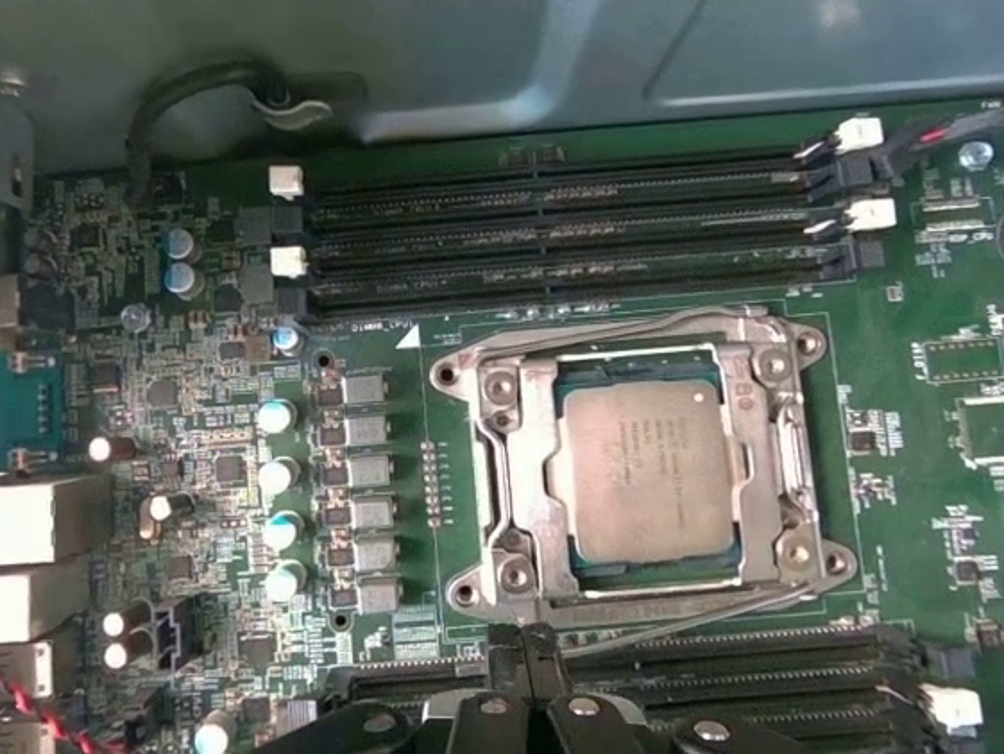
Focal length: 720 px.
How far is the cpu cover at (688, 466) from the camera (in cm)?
17.9
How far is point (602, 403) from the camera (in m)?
0.18
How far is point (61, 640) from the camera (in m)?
0.17
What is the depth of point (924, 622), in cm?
17.6
